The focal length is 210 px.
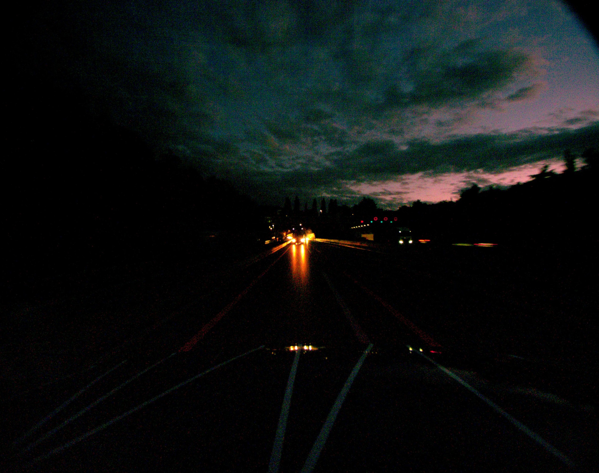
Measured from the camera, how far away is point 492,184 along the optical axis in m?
51.4

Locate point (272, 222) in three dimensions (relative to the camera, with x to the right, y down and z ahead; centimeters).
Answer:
(-1031, -606, 7621)

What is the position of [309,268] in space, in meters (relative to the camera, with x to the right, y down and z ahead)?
(0.48, 1.56, 10.97)

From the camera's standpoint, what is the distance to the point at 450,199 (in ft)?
220

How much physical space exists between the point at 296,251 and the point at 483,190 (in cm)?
6023

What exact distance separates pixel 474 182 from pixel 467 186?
1.77 m

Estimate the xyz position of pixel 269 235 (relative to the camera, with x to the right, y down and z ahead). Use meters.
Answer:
(-7.82, -0.83, 53.14)

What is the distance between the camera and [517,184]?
159ft

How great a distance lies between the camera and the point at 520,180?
1908 inches

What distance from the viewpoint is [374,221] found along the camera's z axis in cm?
7615

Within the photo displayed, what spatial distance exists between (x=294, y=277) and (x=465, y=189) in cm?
6940

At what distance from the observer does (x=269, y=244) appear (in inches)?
1721

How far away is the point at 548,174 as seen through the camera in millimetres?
40117

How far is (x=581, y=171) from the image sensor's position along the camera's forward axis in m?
32.8

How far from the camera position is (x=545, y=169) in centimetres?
4228
